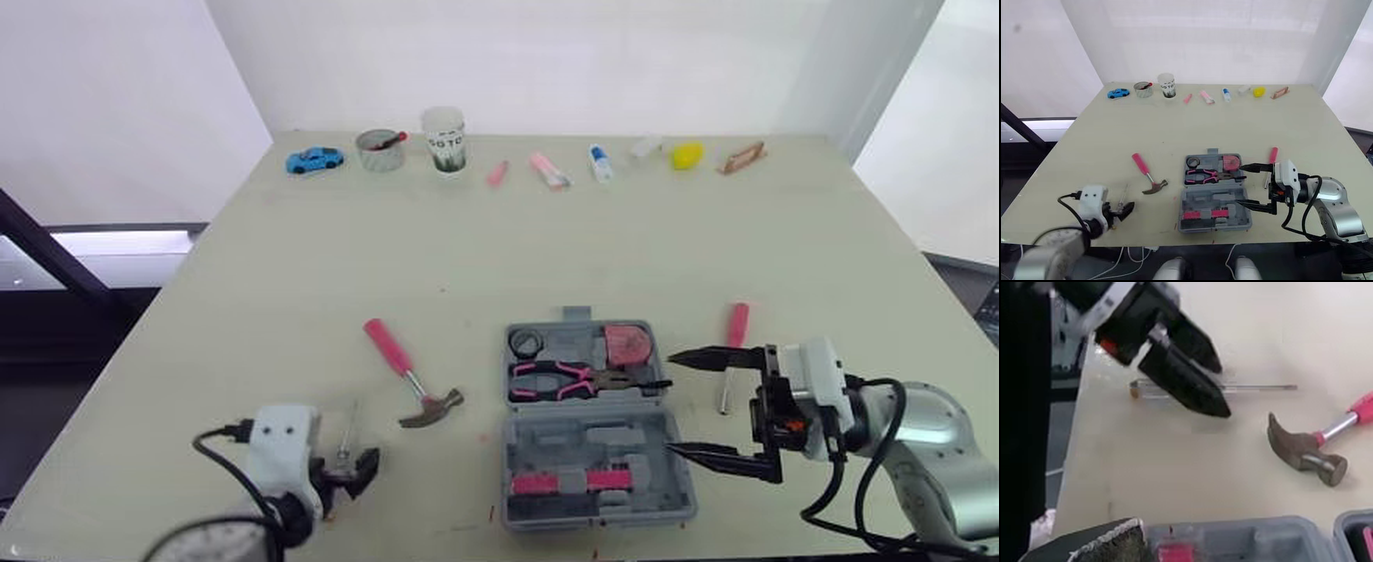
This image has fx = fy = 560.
distance from camera to the surface at 1327,450?
Options: 0.76 metres | 0.38 metres

0.38 metres

Depth estimate for the surface at 1217,520, please.
Options: 0.19 metres | 0.90 metres | 0.54 metres | 0.32 metres

0.32 metres

The surface at 1146,494 — depth?
Options: 0.34 metres | 0.24 metres | 0.49 metres

0.34 metres

How far away from the viewer does the surface at 1336,386 sit?
Options: 0.45 metres | 0.22 metres

0.45 metres

Find the depth of the surface at 1091,424.
Options: 0.21 metres | 0.15 metres | 0.41 metres | 0.29 metres

0.41 metres

At what distance from the camera does the surface at 1079,422 appear?
Options: 0.09 metres | 0.04 metres | 0.20 metres | 0.41 metres

0.41 metres

Estimate how far the surface at 1079,422 lies from the surface at 1091,424 in the physical scene.
Options: 0.01 metres | 0.02 metres

0.01 metres

From the camera, how far is the surface at 1335,417?
Options: 0.22 metres | 0.11 metres | 0.79 metres | 0.41 metres

0.41 metres

